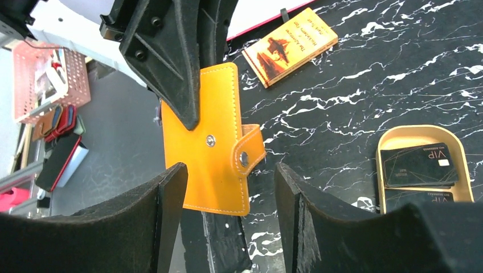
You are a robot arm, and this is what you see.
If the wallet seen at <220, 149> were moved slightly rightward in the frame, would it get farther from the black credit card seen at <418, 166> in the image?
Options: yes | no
no
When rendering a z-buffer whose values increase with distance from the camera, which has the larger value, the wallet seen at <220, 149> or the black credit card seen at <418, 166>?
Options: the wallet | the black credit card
the black credit card
